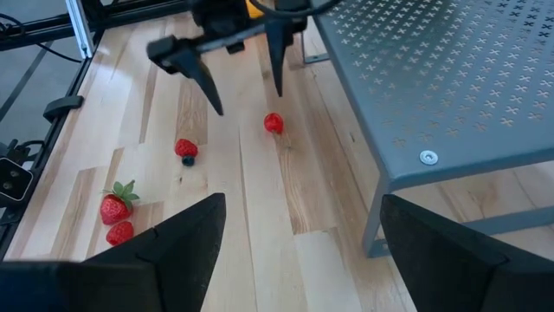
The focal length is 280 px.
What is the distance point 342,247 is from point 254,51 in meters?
0.356

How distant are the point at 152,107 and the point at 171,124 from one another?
5.6 cm

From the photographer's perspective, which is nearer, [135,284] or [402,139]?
[135,284]

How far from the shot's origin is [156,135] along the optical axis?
0.388 metres

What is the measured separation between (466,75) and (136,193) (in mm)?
340

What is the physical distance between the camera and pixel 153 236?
0.071 m

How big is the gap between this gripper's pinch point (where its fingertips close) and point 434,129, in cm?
10.1

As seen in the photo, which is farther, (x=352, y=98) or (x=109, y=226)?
(x=109, y=226)

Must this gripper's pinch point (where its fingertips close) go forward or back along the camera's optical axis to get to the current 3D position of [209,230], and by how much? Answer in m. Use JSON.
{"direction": "back", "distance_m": 0.020}

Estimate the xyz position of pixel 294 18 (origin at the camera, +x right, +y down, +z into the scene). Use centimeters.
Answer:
(1.7, -15.0, 30.6)

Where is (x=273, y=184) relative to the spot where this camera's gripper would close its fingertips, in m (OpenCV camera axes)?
(-0.017, 0.011, 0.203)

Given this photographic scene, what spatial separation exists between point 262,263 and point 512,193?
0.247 metres

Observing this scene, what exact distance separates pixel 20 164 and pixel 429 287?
47.5 centimetres

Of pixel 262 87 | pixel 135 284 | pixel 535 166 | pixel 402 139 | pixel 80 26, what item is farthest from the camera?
pixel 80 26

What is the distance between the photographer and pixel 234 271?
0.260 metres

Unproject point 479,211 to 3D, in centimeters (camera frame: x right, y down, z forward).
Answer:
(18.9, 5.1, 26.3)

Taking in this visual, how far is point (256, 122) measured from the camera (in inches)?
14.71

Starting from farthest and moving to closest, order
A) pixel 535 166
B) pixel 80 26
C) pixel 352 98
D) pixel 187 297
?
1. pixel 80 26
2. pixel 535 166
3. pixel 352 98
4. pixel 187 297

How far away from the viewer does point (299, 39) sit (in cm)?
48.2

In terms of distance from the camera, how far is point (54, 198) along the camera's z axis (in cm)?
34.5

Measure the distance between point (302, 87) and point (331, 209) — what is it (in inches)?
7.61

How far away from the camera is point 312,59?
1.446 feet

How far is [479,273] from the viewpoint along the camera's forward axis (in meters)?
0.061

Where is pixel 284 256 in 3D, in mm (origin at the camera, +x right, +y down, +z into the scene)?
(5, 92, 262)

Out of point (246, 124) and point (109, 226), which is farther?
point (246, 124)

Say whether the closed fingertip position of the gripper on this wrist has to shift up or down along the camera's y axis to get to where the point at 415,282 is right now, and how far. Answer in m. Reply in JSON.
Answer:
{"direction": "down", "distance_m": 0.019}

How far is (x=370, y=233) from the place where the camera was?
240 millimetres
